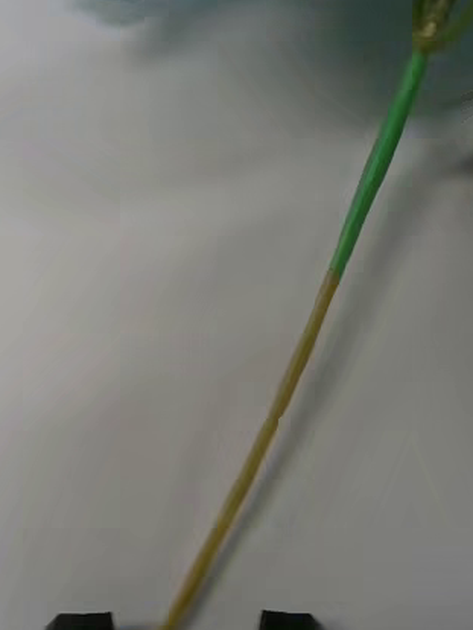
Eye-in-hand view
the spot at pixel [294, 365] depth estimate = 124 mm
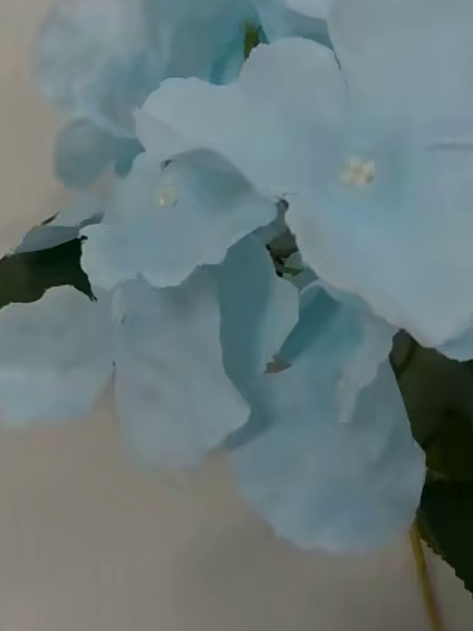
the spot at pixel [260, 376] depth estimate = 97 mm
